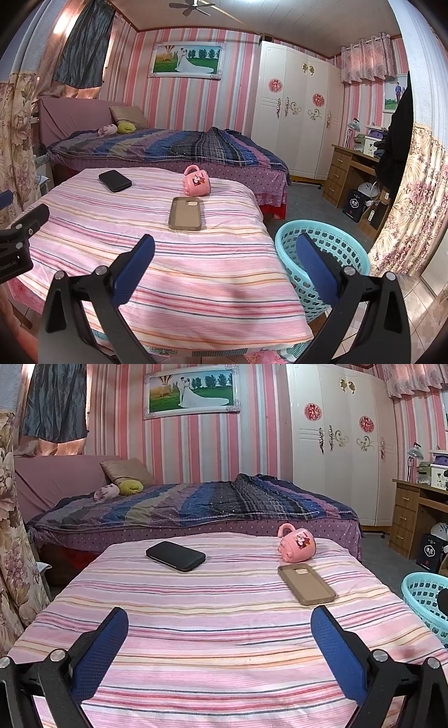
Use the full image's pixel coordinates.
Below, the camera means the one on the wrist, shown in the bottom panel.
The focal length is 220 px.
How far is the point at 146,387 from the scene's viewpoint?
2441mm

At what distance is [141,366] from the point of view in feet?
7.58

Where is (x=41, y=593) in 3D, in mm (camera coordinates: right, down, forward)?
(-533, 139, 479)

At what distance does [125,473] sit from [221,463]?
124.8cm

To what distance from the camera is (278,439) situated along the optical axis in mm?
2722

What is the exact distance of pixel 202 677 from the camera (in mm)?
232

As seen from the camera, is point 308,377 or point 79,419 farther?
point 308,377

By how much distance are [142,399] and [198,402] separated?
32.19 inches

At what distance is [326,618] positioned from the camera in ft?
0.30

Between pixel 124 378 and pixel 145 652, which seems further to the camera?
pixel 124 378

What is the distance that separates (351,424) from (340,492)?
2.846ft

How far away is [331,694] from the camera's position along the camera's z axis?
190 mm

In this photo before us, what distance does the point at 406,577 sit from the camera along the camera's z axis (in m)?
0.39

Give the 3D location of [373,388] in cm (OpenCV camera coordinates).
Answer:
(194.2, -202.3, 184.2)

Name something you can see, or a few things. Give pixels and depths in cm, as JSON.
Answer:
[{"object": "round table", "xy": [218, 642], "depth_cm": 28.8}]

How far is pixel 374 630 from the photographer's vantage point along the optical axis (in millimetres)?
273

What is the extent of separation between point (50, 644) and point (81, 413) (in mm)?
2351

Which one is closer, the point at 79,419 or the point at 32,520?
the point at 32,520
